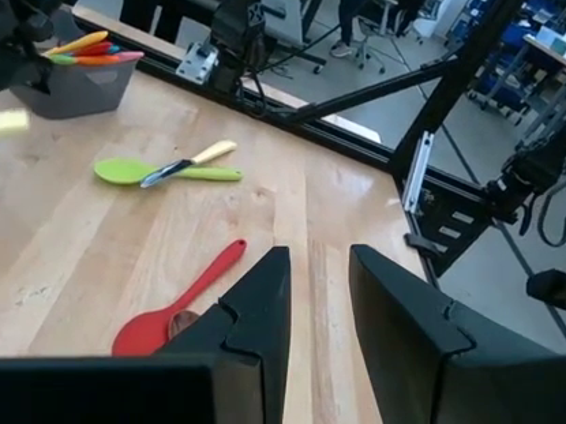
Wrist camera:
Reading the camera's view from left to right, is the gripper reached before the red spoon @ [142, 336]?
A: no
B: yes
A
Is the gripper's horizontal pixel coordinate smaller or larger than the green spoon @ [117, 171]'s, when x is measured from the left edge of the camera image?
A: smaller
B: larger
B
